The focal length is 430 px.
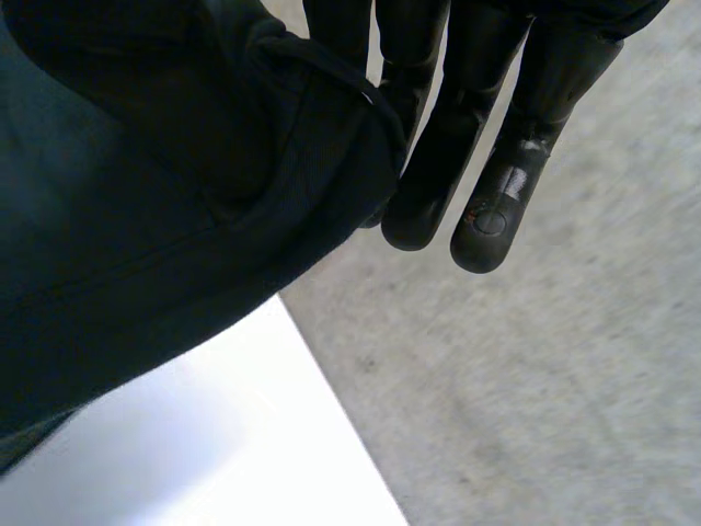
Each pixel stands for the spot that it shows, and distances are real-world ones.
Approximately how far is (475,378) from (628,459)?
0.194m

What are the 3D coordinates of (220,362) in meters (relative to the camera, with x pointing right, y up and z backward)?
(-0.148, -0.120, -0.505)

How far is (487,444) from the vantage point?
22.64 inches

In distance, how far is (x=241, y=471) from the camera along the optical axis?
0.433 metres

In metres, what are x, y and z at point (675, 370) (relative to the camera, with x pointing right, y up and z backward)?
(0.379, -0.129, -0.493)

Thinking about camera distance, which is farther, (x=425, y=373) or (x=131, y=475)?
(x=425, y=373)

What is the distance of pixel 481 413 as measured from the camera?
579mm

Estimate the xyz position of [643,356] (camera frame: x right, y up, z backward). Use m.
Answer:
(0.352, -0.115, -0.506)

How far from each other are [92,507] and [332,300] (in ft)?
1.353

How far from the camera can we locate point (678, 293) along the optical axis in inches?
19.41

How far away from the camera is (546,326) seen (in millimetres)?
549

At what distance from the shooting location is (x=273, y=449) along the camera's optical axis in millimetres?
490

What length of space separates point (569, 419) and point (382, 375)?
9.76 inches

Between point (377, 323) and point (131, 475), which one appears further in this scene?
point (377, 323)

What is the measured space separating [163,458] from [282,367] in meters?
0.235

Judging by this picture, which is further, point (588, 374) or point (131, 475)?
point (588, 374)

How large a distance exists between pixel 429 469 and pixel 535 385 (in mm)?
191

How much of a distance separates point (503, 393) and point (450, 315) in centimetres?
12.3

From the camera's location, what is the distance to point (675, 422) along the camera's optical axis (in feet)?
1.619

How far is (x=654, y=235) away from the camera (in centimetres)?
50.3

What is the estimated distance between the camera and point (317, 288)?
679mm
